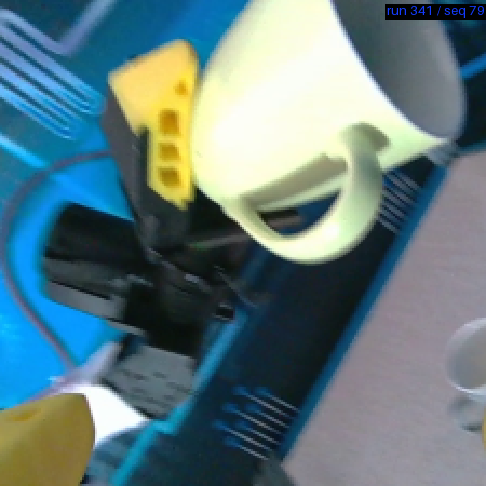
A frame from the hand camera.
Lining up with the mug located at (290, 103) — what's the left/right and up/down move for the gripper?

0.1 in to the right, 2.3 in up

